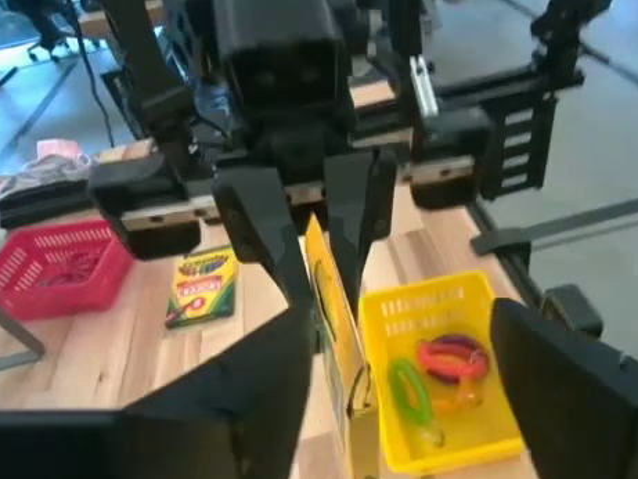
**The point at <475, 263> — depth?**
About 46.2 cm

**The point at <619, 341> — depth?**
About 119.6 cm

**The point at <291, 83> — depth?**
About 19.5 cm

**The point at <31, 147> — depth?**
About 300.8 cm

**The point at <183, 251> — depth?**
About 24.2 cm

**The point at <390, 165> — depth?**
About 19.6 cm

